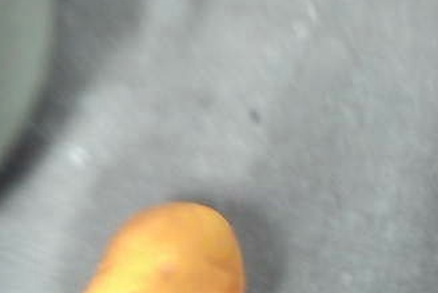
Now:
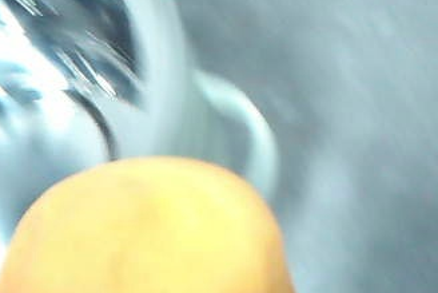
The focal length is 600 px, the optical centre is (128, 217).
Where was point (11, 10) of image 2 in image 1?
out of view
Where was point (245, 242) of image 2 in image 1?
moved
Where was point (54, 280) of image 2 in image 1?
moved
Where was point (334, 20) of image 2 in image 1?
out of view
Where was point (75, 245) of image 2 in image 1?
moved
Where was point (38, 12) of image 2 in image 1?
out of view
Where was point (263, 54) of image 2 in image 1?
out of view
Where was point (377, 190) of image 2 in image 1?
out of view
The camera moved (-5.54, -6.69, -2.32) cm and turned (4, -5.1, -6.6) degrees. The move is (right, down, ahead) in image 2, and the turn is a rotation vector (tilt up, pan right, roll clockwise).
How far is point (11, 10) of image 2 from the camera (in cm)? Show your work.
In image 1: out of view, so can't triangulate
Depth: about 32.7 cm
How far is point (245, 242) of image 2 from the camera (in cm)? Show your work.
In image 1: it moved, so can't triangulate
Depth: about 9.2 cm
